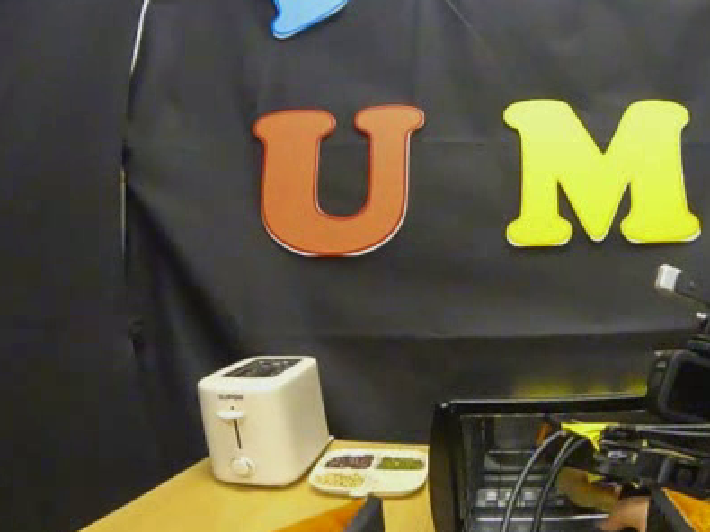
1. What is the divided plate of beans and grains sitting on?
It is sitting on the light wooden table.
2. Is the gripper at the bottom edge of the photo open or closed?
The gripper is open, with its two fingers spread well apart.
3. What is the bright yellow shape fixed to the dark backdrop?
It is a large letter M.
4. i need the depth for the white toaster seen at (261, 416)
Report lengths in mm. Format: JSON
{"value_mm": 659}
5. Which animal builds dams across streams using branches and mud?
The beaver
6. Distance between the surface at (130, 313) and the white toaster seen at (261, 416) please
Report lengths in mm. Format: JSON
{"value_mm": 472}
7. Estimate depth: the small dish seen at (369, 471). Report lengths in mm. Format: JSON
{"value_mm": 691}
